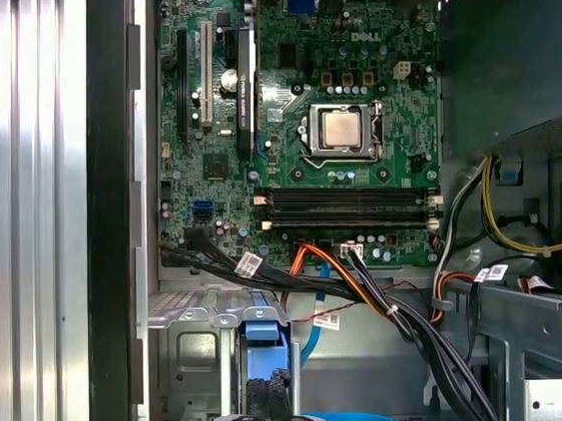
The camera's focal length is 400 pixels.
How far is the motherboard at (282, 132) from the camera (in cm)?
34.9
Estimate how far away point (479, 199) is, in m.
0.352
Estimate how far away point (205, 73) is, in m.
0.332
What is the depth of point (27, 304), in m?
0.357
